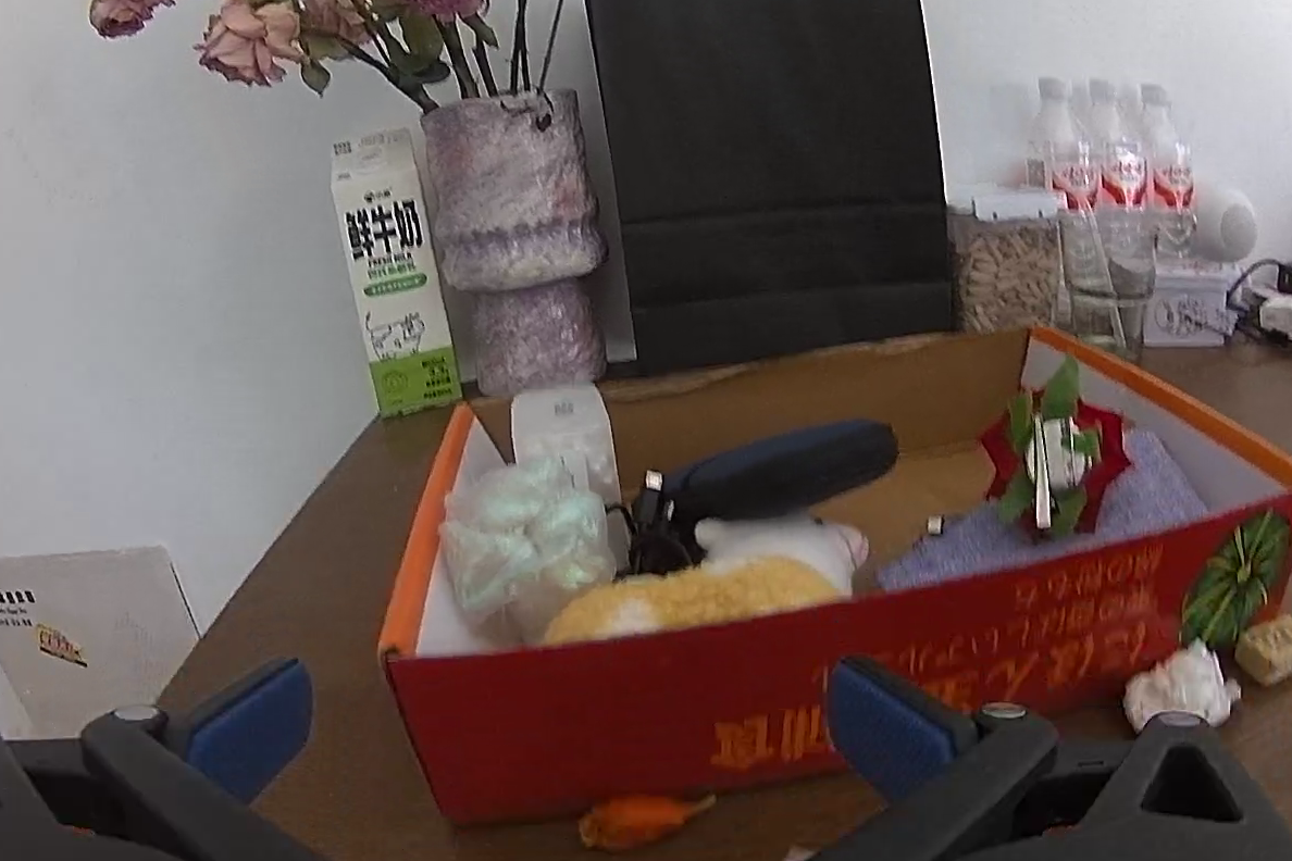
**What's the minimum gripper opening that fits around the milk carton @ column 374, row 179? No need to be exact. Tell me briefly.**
About 7 cm across.

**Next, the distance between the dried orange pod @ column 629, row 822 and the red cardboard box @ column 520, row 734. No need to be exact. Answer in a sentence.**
I'd say 4 cm.

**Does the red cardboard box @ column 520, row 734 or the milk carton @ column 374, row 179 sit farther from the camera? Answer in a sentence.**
The milk carton is more distant.

